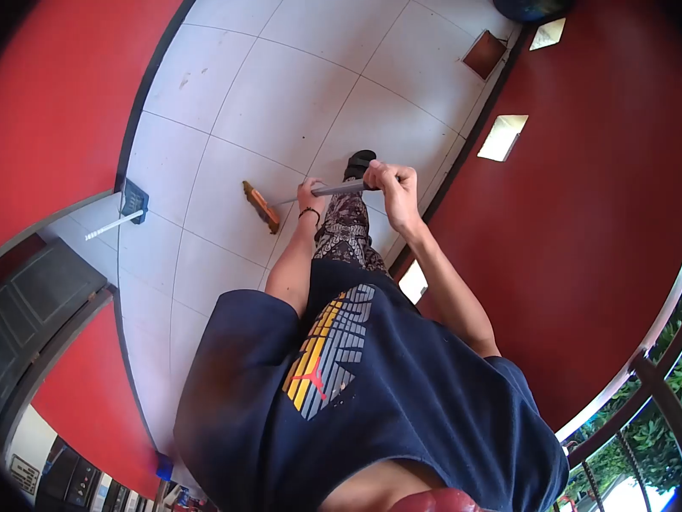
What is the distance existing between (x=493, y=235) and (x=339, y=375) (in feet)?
3.869

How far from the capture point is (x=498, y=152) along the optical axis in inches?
40.57

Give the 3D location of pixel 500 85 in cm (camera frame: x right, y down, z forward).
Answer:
(87.6, -94.5, 101.0)

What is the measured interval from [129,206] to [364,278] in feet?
5.743

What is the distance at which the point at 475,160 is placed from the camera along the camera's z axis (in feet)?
3.729

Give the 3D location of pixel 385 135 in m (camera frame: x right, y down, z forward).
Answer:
(0.223, -0.617, 1.225)

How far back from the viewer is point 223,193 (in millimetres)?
1334

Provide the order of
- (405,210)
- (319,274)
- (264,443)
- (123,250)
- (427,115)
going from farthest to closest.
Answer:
(123,250), (427,115), (319,274), (405,210), (264,443)

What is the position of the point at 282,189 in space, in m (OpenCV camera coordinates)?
(-0.311, -0.352, 1.334)

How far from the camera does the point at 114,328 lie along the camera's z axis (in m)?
1.636

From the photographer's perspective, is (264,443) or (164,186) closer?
(264,443)

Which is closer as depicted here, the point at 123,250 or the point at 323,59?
the point at 323,59

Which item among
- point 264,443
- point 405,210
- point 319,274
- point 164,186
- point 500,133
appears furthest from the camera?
point 164,186

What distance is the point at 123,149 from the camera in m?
1.151

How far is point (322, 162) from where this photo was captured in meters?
1.270

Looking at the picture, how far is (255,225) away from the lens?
4.583ft

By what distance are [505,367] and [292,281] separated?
372 mm

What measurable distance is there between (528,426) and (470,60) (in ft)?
5.310

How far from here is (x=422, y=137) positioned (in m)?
1.219

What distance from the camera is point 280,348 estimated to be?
250 mm

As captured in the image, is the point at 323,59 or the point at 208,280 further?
the point at 208,280

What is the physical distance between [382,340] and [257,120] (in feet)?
4.197

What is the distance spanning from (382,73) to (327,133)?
44.1 centimetres
